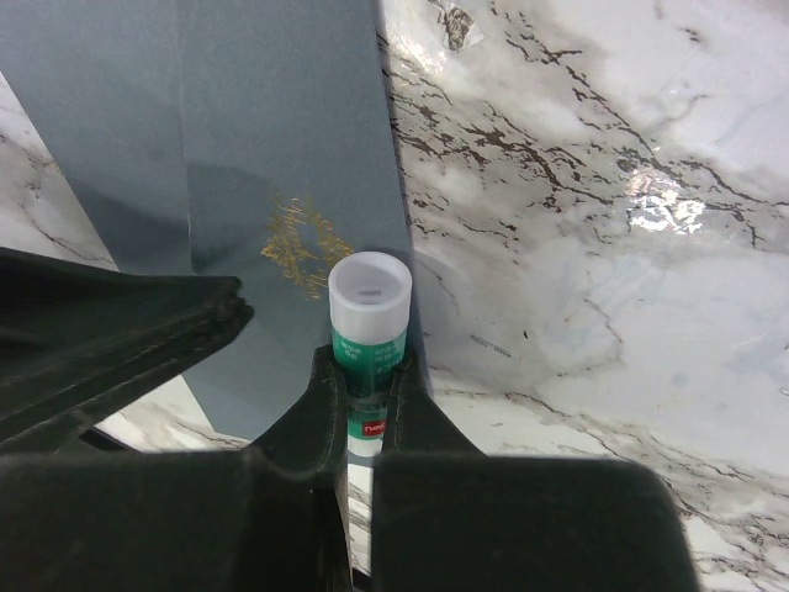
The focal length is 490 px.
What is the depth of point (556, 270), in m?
0.114
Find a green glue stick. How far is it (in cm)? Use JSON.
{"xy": [371, 283], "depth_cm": 11.1}
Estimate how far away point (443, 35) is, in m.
0.090
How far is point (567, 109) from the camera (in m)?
0.092
